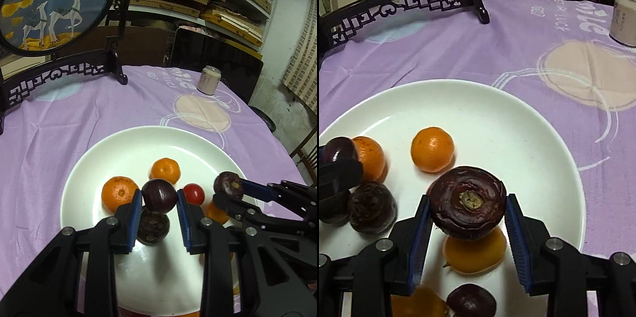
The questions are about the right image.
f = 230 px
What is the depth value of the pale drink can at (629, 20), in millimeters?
The pale drink can at (629, 20) has a depth from the camera of 266 millimeters.
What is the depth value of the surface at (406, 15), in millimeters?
The surface at (406, 15) has a depth from the camera of 403 millimeters.
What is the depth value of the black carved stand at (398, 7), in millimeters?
The black carved stand at (398, 7) has a depth from the camera of 381 millimeters.
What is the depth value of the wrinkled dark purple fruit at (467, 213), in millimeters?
The wrinkled dark purple fruit at (467, 213) has a depth from the camera of 108 millimeters.
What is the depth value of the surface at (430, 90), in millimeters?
The surface at (430, 90) has a depth from the camera of 226 millimeters.
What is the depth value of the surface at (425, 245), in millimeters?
The surface at (425, 245) has a depth from the camera of 98 millimeters.
